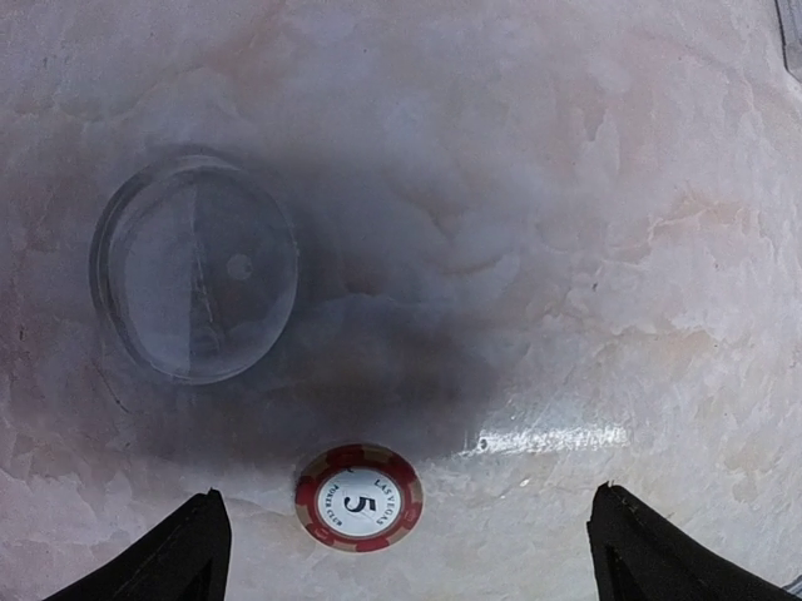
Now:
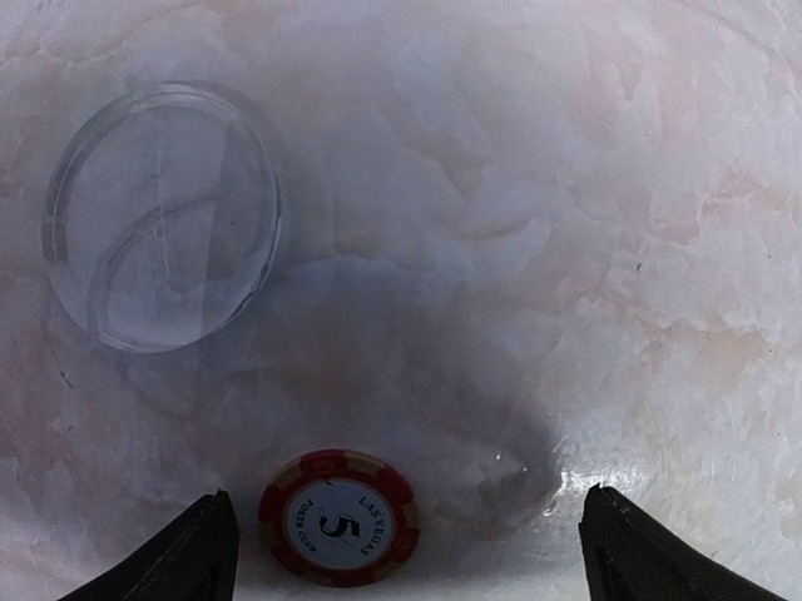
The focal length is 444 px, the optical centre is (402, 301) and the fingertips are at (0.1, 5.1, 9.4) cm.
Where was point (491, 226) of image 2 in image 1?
[472, 262]
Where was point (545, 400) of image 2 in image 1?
[517, 397]
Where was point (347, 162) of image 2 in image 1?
[351, 215]
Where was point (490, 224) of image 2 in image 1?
[471, 261]
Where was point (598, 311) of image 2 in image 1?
[560, 324]
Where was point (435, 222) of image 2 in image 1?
[425, 261]
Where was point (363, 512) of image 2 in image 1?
[378, 491]
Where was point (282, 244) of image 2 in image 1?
[301, 287]
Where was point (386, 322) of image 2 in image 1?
[389, 345]
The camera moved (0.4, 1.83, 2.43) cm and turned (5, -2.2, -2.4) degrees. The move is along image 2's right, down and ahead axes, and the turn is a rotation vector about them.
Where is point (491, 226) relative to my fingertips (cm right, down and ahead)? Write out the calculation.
In image 1: (472, 262)
Lens distortion: small
Corrected for the turn = (472, 262) rotated by (-5, 2.2, 2.4) degrees = (490, 304)
Shift in y = 304 - 226 = 78 px
Pixels from centre = 304 - 301 = 3 px
Depth = (focal length × move down - pixels from centre × move ahead) / shift = (444 × 1.83 - 3 × 2.43) / 78 = (812.52 - 7.29) / 78 = 805.23 / 78 = 10.3 cm
Right of the camera = (x - centre x) × depth / focal length = (491 - 402) × 10.3 / 444 = 2.1 cm
Down from the camera = (y - centre y) × depth / focal length = (226 - 301) × 10.3 / 444 = -1.7 cm
Offset = (right, down, depth) - fingertips = (2.1, -1.7, 10.3) - (0.1, 5.1, 9.4) = (2.0, -6.8, 0.9) cm
Between the fingers? no
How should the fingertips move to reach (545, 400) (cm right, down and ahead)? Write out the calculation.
In image 1: (517, 397)
Lens distortion: small
Corrected for the turn = (517, 397) rotated by (-5, 2.2, 2.4) degrees = (533, 445)
Shift in y = 445 - 400 = 45 px
Pixels from centre = 445 - 301 = 144 px
Depth = (focal length × move down - pixels from centre × move ahead) / shift = (444 × 1.83 - 144 × 2.43) / 45 = (812.52 - 349.92) / 45 = 462.6 / 45 = 10.3 cm
Right of the camera ≈ 3.5 cm
Down from the camera ≈ 2.4 cm
Offset = (right, down, depth) - fingertips = (3.5, 2.4, 10.3) - (0.1, 5.1, 9.4) = (3.4, -2.7, 0.9) cm
Between the fingers? no
